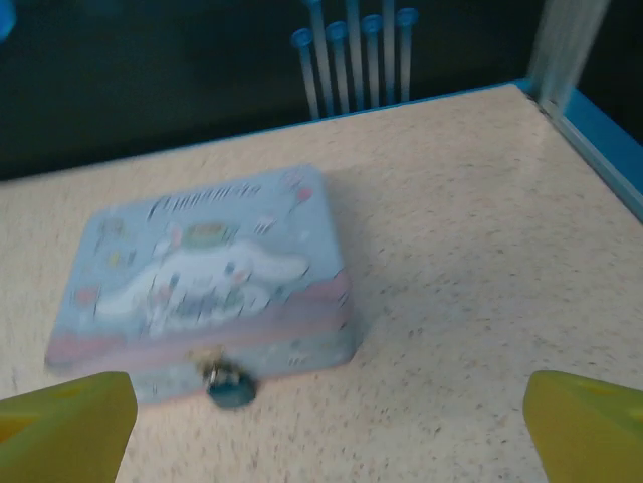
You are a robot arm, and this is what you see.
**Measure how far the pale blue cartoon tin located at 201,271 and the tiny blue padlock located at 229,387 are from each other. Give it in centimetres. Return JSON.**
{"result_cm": 7.3}

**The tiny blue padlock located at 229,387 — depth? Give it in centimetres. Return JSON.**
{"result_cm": 23.8}

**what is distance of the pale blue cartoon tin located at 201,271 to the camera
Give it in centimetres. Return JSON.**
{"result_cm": 23.9}

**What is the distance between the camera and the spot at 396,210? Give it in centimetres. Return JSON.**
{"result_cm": 35.2}

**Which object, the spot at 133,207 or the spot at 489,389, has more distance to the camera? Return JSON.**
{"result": "spot at 133,207"}

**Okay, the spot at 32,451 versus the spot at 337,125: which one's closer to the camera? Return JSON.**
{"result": "spot at 32,451"}

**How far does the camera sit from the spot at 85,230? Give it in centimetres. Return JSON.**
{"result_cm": 27.6}

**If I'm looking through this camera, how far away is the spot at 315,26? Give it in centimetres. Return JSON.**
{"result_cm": 40.5}

